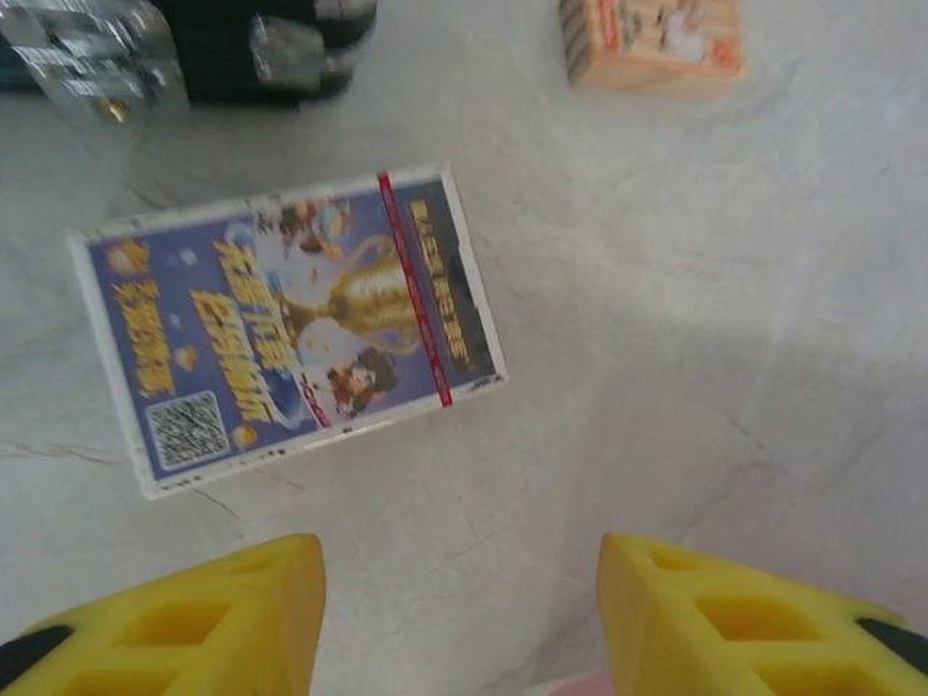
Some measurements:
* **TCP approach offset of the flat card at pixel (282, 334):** 5.1 cm
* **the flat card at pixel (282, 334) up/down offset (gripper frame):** up by 1.8 cm
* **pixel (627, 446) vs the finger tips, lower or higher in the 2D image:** higher
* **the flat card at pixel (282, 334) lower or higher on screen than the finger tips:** higher
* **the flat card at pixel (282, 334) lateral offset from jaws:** left by 4.0 cm
